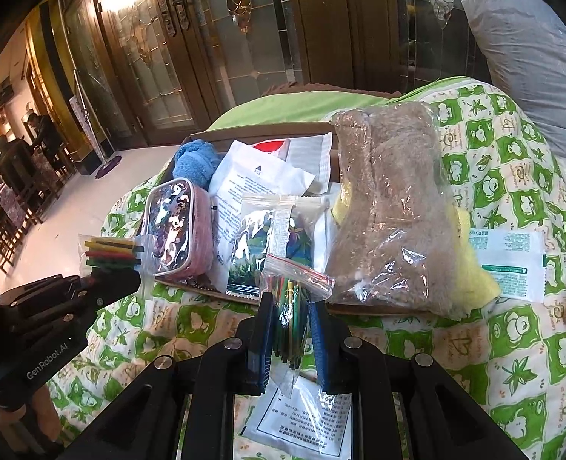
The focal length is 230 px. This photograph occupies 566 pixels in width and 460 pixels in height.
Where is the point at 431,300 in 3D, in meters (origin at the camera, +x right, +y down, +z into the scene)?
(0.077, 0.036, 0.099)

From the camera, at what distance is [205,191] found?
0.23 meters

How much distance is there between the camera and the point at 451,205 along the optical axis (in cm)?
11.9

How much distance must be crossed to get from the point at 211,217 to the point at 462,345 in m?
0.26

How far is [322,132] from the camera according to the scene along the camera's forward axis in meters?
0.24

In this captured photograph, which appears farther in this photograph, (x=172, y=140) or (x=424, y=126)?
(x=172, y=140)

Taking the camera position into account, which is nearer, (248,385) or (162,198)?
(248,385)

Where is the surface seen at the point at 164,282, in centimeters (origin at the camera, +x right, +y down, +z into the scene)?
(-11.1, 4.8, 19.4)

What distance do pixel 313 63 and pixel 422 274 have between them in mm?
1021

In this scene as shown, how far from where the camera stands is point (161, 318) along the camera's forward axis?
0.20m

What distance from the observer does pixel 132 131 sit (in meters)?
1.66

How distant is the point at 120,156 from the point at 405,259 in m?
2.50

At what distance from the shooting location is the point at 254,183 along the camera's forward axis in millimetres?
220

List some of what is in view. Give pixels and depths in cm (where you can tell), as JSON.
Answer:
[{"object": "green-printed white packet", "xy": [510, 264]}, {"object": "stick bag", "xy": [291, 294], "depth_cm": 11.5}, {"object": "pouch", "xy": [174, 226], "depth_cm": 20.4}]

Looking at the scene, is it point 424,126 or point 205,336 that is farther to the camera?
point 205,336

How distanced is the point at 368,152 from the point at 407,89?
2.872ft

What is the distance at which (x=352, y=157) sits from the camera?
18.6 centimetres

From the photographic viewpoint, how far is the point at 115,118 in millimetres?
1612
